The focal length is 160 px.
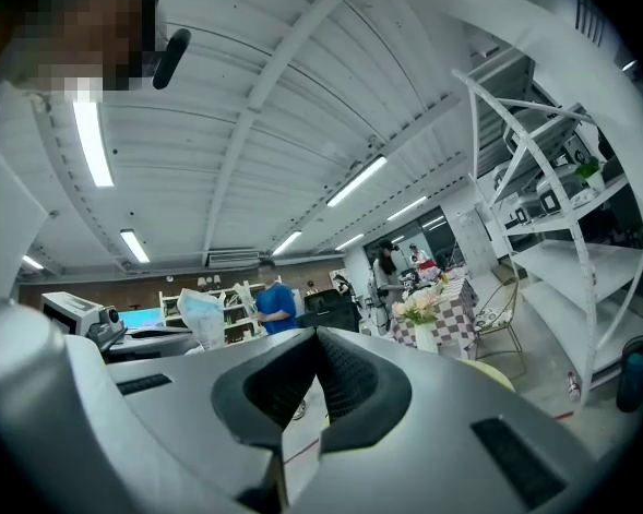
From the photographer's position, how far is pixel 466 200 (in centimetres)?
375.5

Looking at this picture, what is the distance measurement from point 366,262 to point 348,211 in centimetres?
185.0

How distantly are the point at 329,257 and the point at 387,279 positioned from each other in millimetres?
4304

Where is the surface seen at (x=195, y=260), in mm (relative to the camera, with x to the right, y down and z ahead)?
(-3166, 120, 3560)

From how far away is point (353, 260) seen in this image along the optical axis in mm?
5489

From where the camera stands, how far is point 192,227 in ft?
8.355

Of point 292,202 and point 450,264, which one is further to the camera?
point 450,264

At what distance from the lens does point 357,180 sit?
2.267 metres

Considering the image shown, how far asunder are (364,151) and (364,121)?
551mm

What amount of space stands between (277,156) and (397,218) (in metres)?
4.335

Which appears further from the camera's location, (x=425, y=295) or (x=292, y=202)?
(x=292, y=202)

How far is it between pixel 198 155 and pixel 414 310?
7.744 feet

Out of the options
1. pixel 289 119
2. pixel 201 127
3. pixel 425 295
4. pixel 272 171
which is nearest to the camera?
pixel 425 295

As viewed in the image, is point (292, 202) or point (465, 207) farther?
point (465, 207)

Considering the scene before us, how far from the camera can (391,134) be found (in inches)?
77.53

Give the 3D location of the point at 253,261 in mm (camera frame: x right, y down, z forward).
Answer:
(-1917, 136, 4463)

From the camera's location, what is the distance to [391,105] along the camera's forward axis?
1.474 m

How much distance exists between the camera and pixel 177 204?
6.279 ft

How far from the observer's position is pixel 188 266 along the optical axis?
3.552 metres

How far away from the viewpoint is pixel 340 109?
144.9cm

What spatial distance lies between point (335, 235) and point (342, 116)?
397.6 centimetres

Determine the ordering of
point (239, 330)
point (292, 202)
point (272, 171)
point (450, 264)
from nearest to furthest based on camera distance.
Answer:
point (272, 171) → point (292, 202) → point (239, 330) → point (450, 264)

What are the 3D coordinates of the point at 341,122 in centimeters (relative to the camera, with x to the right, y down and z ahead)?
(24.5, -162.1, 162.9)
